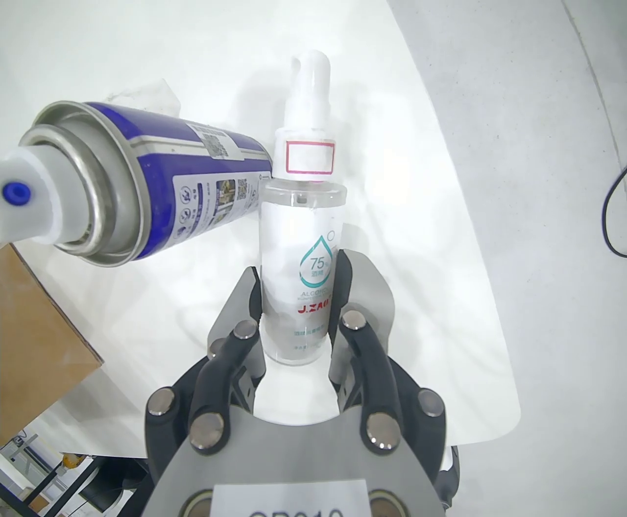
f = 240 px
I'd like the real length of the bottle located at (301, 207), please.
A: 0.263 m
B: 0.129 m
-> B
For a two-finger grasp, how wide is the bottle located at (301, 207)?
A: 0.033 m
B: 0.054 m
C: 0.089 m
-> A
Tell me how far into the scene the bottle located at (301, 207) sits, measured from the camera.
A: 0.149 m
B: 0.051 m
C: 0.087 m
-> C
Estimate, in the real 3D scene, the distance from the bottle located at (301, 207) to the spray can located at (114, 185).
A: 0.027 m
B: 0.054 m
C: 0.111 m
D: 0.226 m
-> B
